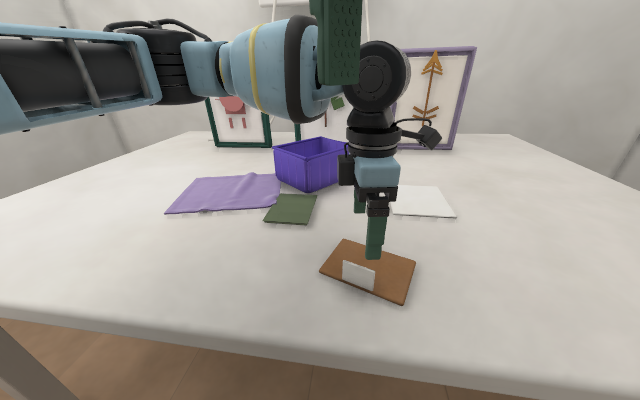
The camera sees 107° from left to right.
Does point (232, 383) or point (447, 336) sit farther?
point (232, 383)

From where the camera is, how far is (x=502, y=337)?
29.7cm

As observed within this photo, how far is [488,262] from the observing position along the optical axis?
16.20 inches

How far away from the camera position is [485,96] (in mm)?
1379

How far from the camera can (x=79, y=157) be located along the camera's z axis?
1.602m

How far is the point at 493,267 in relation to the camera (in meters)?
0.401

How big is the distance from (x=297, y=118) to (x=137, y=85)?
20.0 centimetres

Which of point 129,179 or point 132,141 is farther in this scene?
point 132,141

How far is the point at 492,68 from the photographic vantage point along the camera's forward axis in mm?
1311

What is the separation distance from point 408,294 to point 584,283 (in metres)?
0.277

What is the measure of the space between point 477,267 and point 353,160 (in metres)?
0.293

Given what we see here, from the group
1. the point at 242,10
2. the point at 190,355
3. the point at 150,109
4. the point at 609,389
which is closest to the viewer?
the point at 609,389

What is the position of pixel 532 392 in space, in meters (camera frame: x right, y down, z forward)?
(0.242, 0.219, 0.270)

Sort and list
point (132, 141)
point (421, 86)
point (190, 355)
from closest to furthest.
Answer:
point (421, 86) → point (190, 355) → point (132, 141)

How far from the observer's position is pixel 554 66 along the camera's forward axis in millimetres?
1267

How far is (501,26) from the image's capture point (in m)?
1.222

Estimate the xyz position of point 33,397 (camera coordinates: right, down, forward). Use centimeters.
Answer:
(-84.6, 58.3, 70.0)

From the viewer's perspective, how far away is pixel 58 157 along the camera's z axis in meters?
1.489

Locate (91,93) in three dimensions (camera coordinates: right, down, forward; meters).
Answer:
(-0.232, -0.108, 0.240)

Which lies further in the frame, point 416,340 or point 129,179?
point 129,179

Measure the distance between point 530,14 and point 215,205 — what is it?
1.720 metres

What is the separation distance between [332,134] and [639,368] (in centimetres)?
90.4

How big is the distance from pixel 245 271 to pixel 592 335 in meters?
0.484
